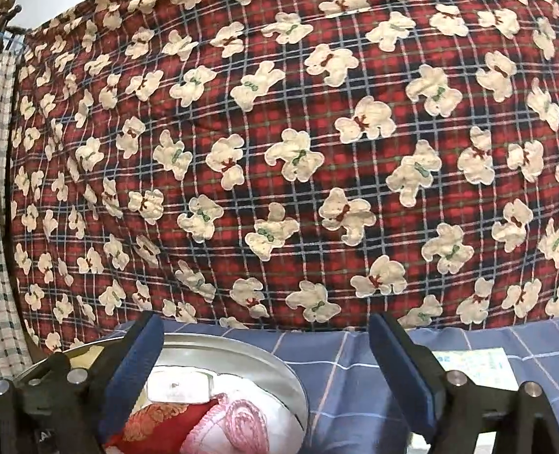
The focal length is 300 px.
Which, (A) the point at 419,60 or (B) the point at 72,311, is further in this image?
(B) the point at 72,311

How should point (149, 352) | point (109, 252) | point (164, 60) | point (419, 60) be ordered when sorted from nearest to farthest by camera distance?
point (149, 352)
point (419, 60)
point (164, 60)
point (109, 252)

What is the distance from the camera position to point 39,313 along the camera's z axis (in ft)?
1.909

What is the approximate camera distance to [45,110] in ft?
1.658

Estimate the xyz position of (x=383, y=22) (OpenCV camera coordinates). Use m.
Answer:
(0.153, -0.294, 0.341)

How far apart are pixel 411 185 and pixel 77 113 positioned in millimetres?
645

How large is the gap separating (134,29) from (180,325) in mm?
578

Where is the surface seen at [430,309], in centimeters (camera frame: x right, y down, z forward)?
(21.6, 11.6, 37.6)

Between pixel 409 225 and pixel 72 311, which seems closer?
pixel 409 225

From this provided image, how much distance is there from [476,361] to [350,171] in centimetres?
26.2

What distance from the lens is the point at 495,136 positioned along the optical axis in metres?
0.313

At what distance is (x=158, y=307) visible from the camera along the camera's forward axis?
1.710 feet

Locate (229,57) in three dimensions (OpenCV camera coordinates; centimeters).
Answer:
(-7.4, -26.2, 40.5)

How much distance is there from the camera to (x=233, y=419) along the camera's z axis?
15.8cm

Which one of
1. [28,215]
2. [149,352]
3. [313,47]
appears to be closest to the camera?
[149,352]

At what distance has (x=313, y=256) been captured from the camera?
1.302 ft

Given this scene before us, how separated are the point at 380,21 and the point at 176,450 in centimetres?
52.7

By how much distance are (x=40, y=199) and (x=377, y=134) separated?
0.734 m

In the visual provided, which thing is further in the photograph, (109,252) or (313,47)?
(109,252)

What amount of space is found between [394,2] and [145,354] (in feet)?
1.676

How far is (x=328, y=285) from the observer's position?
0.400m

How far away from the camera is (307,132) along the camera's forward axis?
1.232ft

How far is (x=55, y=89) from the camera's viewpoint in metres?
0.512
